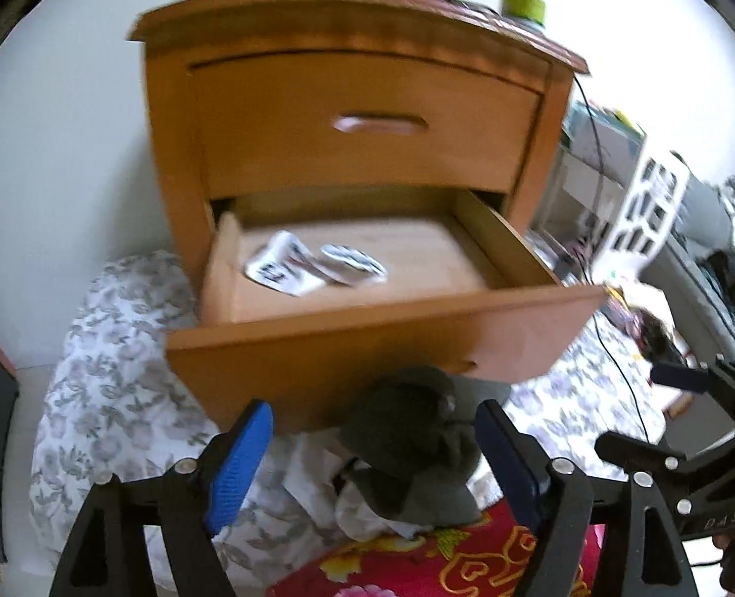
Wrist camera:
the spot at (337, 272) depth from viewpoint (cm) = 33.5
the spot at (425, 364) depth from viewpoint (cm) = 23.8
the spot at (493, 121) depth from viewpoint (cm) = 29.9
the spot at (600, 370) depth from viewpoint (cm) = 50.1
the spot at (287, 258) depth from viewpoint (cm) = 35.1
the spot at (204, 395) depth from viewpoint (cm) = 19.8
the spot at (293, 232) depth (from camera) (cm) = 42.7
